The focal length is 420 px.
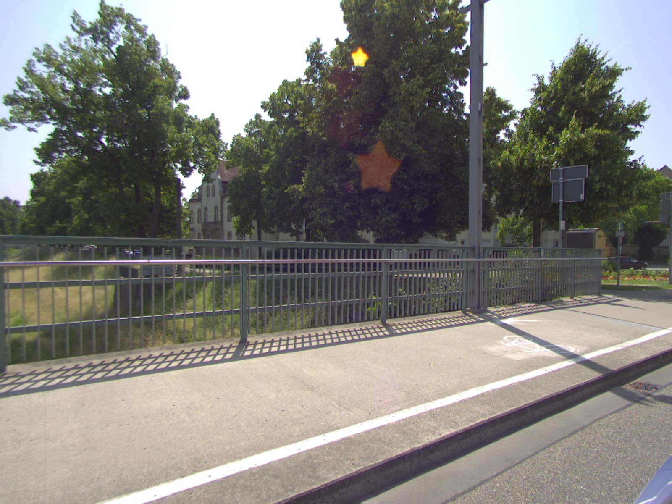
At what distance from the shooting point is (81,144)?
30.2 meters

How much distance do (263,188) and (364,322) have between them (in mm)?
18410

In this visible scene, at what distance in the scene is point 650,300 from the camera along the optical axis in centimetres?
1040

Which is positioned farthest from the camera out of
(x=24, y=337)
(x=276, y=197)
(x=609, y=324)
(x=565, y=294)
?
(x=24, y=337)

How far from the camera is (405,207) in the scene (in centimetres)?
1896

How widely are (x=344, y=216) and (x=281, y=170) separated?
35.8 ft

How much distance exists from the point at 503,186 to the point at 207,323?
16.3 meters

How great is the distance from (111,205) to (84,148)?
479 cm

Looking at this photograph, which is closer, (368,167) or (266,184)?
(368,167)

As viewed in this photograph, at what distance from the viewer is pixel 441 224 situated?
20584mm

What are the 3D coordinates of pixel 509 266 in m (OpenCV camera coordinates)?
(4.05, 0.32, 9.60)

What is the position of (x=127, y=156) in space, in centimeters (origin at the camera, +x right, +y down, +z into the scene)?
(-1453, -645, 2955)

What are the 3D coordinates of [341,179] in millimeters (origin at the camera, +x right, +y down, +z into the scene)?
(256, -3149, 18902)

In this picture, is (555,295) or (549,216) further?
(549,216)

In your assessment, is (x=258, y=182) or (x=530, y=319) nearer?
(x=530, y=319)

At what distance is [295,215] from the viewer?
1013 inches

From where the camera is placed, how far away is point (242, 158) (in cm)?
3233

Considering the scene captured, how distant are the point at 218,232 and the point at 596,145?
53.1 meters

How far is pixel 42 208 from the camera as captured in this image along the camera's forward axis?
261ft

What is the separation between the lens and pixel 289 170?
27.5 meters

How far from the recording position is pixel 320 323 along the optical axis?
16.7 m

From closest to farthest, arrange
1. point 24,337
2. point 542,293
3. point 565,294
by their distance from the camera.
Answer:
point 542,293 → point 565,294 → point 24,337

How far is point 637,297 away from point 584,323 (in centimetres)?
527
